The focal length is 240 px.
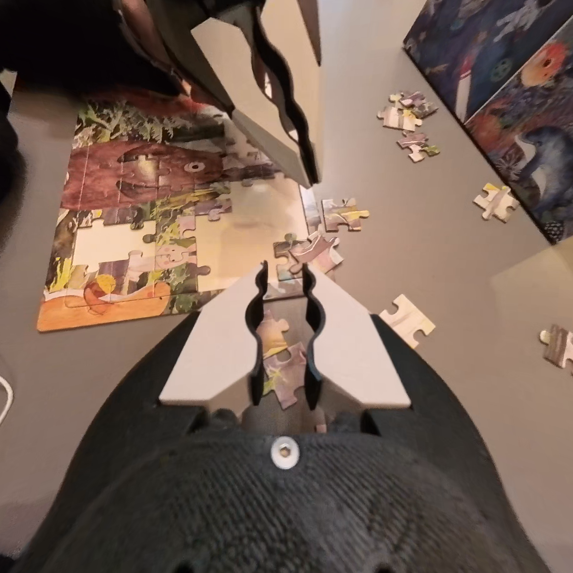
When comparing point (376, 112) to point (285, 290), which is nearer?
point (285, 290)

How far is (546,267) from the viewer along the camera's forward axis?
0.207m

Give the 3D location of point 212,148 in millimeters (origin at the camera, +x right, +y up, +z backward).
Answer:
(-72, 134, -234)

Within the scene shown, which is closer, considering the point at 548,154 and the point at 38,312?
the point at 38,312

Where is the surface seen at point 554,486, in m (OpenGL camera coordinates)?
(0.168, -0.125, -0.151)

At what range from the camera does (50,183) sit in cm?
21.0

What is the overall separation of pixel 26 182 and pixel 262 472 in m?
0.303

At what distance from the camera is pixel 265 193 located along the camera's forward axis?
0.219 m

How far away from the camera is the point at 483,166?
0.244 m

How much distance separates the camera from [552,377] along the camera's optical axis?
6.87 inches

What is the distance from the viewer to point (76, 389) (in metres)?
0.157

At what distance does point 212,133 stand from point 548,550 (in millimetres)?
394

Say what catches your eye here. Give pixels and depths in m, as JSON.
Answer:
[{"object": "puzzle", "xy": [124, 217], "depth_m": 0.202}, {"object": "picture box", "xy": [511, 108], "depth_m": 0.224}]

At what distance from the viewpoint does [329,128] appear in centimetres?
25.2

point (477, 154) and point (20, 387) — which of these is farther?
point (477, 154)

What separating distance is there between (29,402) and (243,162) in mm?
241

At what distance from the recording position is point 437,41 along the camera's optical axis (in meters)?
0.270

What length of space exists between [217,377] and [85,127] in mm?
301
